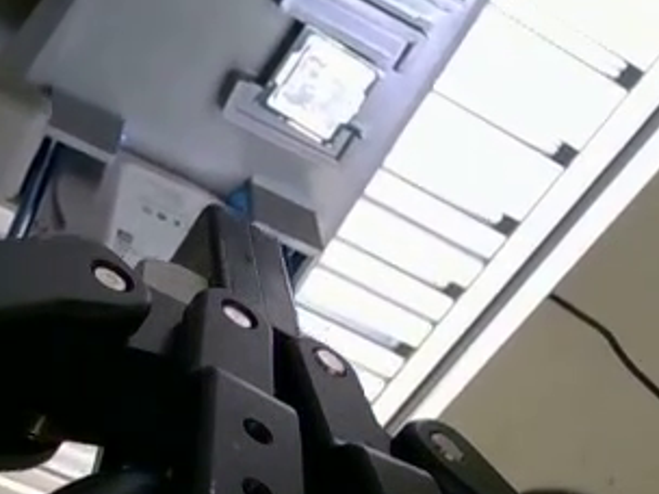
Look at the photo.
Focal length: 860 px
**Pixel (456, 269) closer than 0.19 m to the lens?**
no

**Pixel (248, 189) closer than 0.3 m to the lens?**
no

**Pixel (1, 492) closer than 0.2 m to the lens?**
no

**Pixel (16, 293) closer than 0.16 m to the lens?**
yes

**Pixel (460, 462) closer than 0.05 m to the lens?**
no

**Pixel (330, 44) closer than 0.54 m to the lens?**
yes

